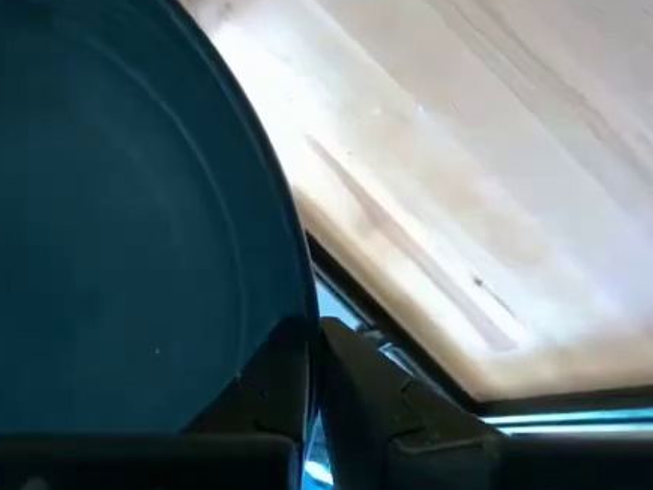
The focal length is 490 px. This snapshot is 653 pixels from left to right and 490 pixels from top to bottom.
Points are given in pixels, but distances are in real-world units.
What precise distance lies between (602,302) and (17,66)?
341 mm

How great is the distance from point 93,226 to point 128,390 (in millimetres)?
48

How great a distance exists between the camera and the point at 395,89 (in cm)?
31.1

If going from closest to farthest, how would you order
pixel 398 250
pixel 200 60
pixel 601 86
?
pixel 200 60 → pixel 601 86 → pixel 398 250

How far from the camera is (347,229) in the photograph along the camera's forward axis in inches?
16.85

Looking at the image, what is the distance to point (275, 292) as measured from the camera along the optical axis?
11.5cm

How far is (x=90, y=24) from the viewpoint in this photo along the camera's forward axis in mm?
106

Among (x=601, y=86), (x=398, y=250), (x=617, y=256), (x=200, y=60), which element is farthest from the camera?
(x=398, y=250)

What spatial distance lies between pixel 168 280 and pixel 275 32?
25.9 centimetres

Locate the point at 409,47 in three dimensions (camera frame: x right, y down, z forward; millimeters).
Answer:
(47, -114, 289)

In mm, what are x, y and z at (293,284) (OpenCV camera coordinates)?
(-8, 9, 109)

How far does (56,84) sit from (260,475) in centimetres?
11.8

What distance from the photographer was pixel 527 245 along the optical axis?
333 mm

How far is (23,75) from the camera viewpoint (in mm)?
116

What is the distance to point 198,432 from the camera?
58mm

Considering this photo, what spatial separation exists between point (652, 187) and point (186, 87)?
0.831 feet

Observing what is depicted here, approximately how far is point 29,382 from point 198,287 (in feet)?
0.214

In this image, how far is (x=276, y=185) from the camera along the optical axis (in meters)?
0.104

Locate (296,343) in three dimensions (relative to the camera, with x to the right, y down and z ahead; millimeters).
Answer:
(-6, 18, 89)

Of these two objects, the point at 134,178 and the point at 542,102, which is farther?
the point at 542,102

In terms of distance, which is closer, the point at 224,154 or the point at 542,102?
the point at 224,154

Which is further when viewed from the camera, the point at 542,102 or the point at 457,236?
the point at 457,236

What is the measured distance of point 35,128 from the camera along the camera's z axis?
121 mm
